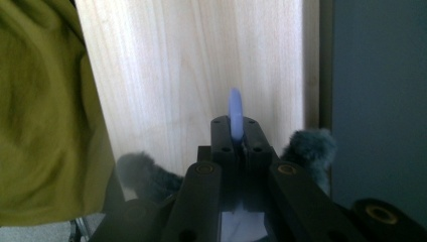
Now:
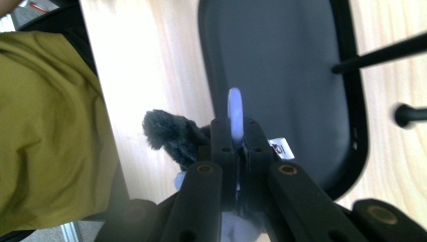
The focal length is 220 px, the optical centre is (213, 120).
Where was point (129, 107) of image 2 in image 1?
[138, 80]
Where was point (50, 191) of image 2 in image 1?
[14, 192]
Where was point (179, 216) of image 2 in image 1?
on the gripper
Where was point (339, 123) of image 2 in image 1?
out of view
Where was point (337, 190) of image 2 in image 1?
out of view
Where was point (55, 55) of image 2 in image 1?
out of view
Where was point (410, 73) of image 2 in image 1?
out of view
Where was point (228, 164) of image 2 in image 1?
on the gripper
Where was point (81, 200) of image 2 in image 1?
[63, 202]
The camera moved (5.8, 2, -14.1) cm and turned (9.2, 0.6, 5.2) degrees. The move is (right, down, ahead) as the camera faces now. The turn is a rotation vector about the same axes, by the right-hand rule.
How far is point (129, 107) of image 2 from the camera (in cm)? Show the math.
Same point in image 1: (138, 80)
Lens distortion: small
Corrected for the turn = (138, 80) rotated by (-9.2, -0.6, -5.2) degrees = (135, 123)
Shift in y = 123 - 107 = 16 px
Pixels from centre = 123 - 120 = 3 px
Depth = (focal length × move down - pixels from centre × move ahead) / shift = (220 × 2 - 3 × (-14.1)) / 16 = (440 - (-42.3)) / 16 = 482.3 / 16 = 30.1 cm
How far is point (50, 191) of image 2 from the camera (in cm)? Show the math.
Same point in image 1: (14, 192)
Lens distortion: small
Corrected for the turn = (14, 192) rotated by (-9.2, -0.6, -5.2) degrees = (4, 255)
Shift in y = 255 - 191 = 64 px
Pixels from centre = 255 - 120 = 135 px
Depth = (focal length × move down - pixels from centre × move ahead) / shift = (220 × 2 - 135 × (-14.1)) / 64 = (440 - (-1903.5)) / 64 = 2343.5 / 64 = 36.6 cm
